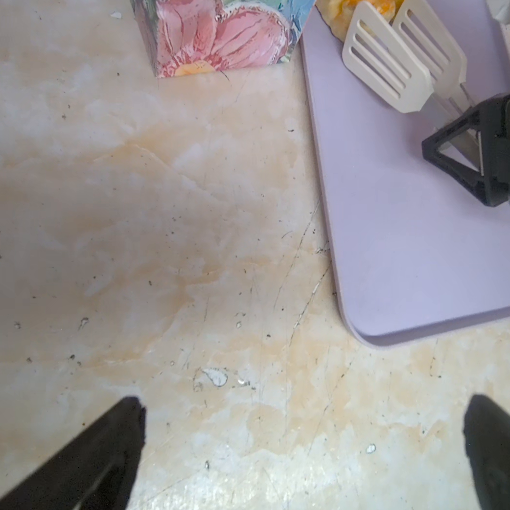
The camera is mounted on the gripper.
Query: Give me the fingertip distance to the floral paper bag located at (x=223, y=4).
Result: 215mm
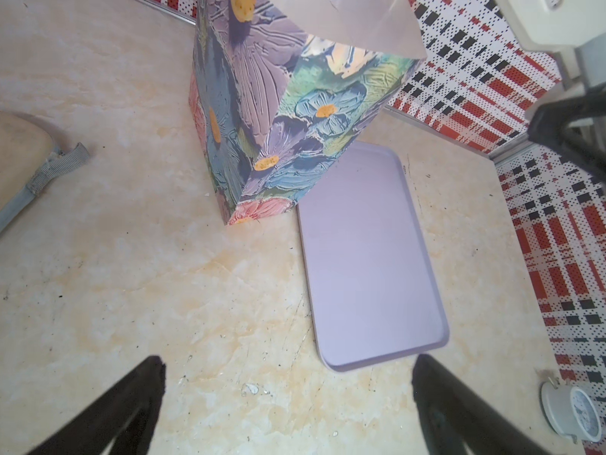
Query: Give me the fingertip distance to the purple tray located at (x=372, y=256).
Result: 387mm
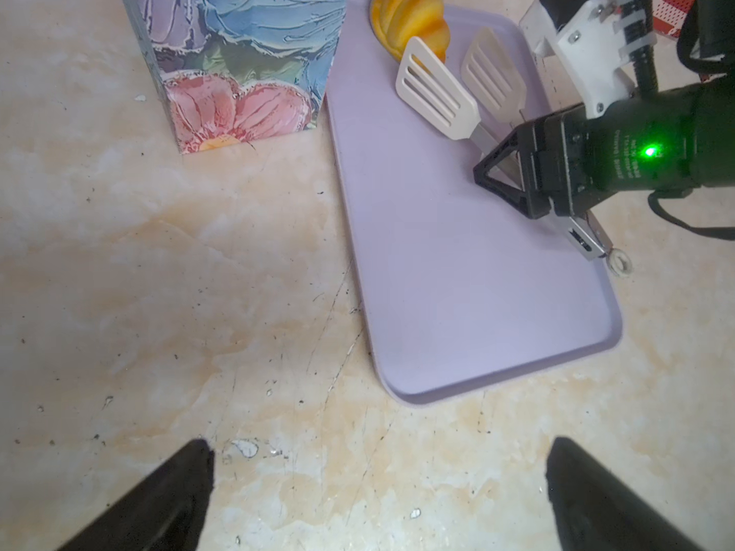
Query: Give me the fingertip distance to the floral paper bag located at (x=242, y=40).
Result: 214mm
